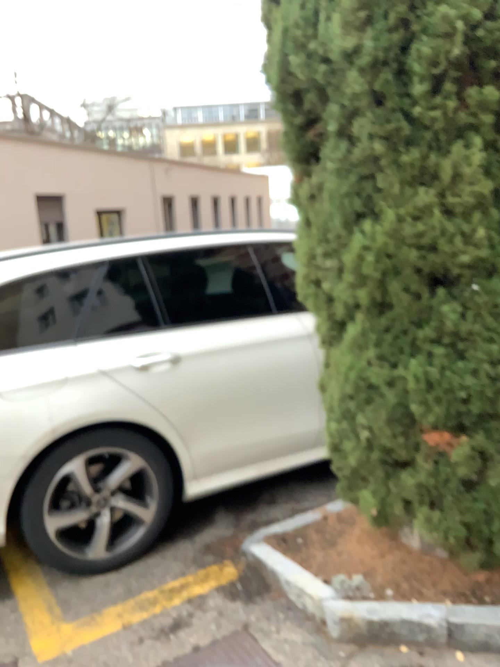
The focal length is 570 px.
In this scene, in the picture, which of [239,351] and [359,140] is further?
[239,351]

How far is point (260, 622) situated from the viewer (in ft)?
6.81

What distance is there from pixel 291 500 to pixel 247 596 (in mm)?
825

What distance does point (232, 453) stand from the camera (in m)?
2.75

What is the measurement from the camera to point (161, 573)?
96.8 inches

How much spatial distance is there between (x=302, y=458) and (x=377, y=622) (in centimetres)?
111

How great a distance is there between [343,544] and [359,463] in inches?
18.8

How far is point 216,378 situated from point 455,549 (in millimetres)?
1224

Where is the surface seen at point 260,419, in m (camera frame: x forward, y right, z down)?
(2.78, 0.06, 0.46)

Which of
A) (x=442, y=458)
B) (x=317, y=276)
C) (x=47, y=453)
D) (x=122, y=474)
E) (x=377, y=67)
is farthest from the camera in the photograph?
(x=122, y=474)

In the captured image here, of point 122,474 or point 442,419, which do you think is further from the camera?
point 122,474

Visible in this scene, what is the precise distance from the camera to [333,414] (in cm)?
216

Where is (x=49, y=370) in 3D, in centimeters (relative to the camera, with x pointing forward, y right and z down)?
(237, -84, 18)

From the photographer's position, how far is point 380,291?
1764 millimetres

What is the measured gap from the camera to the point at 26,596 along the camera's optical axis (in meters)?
2.39

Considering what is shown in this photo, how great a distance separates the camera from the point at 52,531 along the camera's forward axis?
2404mm

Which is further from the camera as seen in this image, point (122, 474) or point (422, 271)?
point (122, 474)

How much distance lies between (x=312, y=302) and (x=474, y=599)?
3.93 ft

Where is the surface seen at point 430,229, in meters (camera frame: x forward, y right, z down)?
(1.63, 0.52, -0.28)

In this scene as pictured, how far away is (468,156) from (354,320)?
2.07 feet

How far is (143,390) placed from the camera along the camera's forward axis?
2.49 meters

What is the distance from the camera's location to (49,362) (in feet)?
7.81

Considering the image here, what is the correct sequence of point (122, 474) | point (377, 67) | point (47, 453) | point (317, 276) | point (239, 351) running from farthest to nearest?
point (239, 351), point (122, 474), point (47, 453), point (317, 276), point (377, 67)
